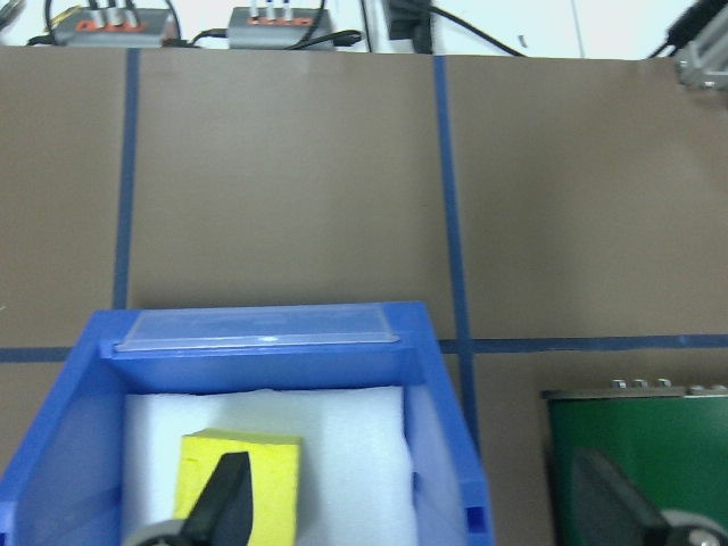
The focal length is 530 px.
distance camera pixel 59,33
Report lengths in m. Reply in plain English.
Around 0.438 m.
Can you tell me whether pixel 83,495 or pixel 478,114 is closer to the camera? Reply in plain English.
Pixel 83,495 is closer.
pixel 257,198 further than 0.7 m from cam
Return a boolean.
False
